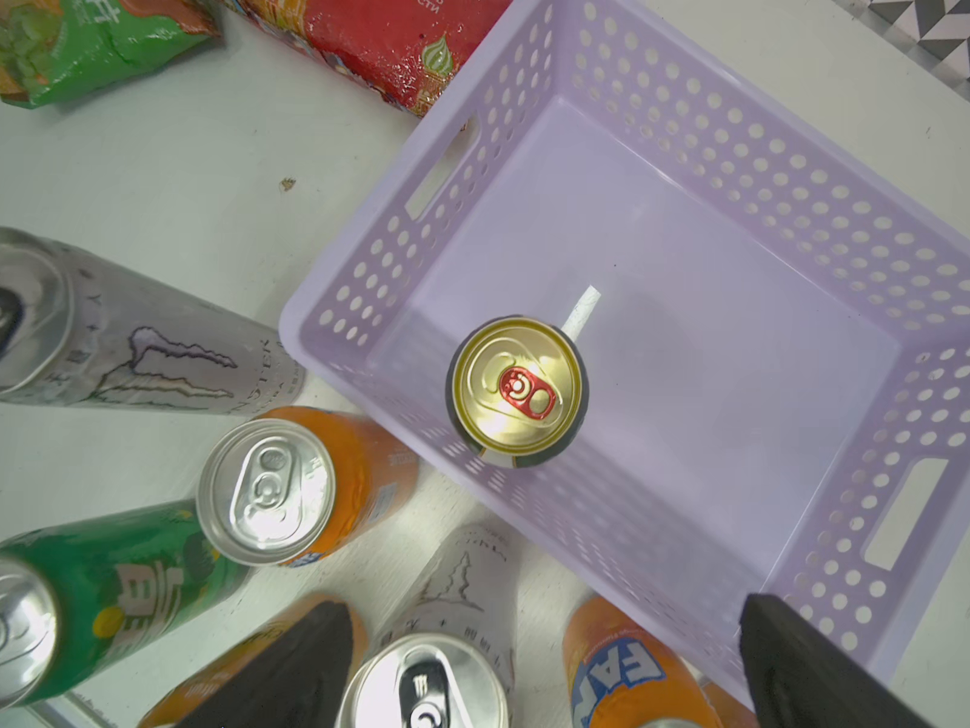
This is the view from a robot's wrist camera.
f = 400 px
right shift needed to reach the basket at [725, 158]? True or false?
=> true
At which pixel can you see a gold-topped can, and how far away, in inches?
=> [516, 391], 6.9 inches
